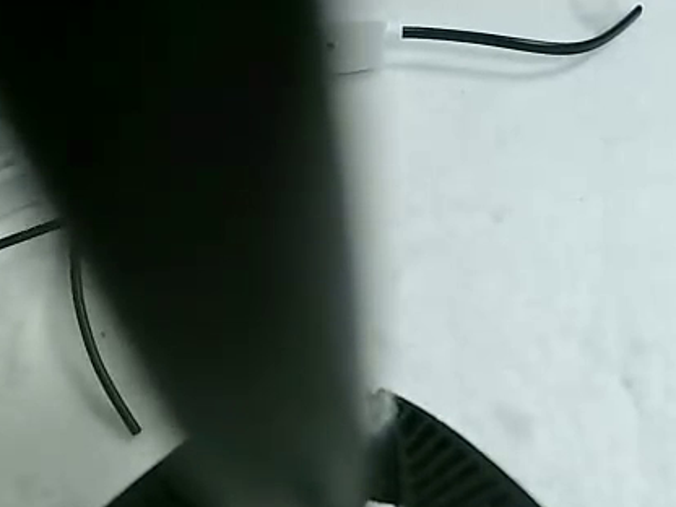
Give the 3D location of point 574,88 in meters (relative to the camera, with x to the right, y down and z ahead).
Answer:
(0.102, -0.071, 0.318)

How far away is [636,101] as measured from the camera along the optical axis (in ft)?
1.040

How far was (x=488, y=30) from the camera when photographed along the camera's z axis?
331mm

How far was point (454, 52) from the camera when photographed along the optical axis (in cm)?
32.4

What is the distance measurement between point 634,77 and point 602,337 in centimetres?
12.9

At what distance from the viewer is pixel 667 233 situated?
285mm

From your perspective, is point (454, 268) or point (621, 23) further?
point (621, 23)

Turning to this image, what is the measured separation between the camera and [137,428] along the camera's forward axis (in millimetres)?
236

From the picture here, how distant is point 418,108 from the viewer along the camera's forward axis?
308 millimetres

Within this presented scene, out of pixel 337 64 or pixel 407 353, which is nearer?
pixel 407 353

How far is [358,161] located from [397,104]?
0.037 metres

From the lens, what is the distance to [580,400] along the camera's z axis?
0.249 m

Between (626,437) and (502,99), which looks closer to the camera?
(626,437)

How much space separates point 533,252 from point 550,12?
5.03 inches

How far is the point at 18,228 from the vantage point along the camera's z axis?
270 mm

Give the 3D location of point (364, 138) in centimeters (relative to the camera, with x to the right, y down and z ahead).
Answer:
(1.1, -4.6, 29.6)

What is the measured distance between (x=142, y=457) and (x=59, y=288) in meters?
0.068

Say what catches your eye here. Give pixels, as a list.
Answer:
- dark blurred bar [192,199]
